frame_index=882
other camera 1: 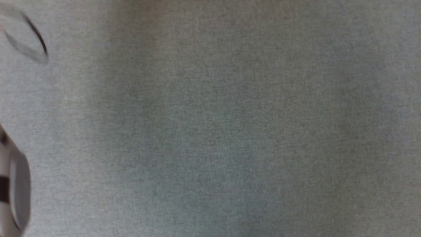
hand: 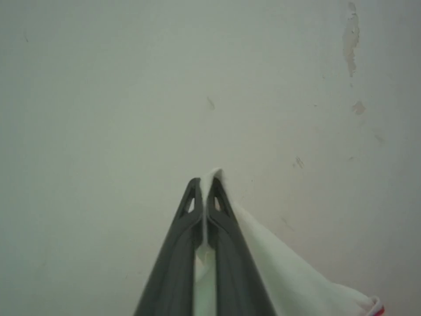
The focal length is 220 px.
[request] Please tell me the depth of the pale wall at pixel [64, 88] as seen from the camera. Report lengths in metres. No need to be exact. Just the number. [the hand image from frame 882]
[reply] 0.22
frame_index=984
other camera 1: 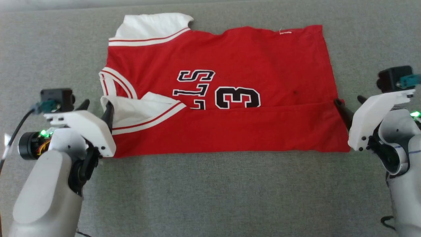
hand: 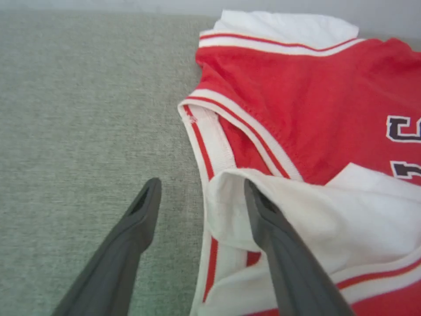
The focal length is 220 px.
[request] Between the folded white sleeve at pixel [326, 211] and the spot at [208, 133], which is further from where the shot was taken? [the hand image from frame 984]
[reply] spot at [208, 133]
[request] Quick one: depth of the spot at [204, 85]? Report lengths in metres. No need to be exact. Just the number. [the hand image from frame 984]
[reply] 0.15
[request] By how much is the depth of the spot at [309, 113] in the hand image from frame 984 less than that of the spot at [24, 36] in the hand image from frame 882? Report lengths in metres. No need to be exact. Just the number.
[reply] 0.09
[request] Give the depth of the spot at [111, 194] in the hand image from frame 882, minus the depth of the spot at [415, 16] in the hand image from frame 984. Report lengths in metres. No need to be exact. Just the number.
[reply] -0.11
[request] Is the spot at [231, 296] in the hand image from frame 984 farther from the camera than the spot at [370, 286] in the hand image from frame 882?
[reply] No
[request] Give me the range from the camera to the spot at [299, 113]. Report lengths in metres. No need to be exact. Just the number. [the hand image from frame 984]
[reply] 0.15
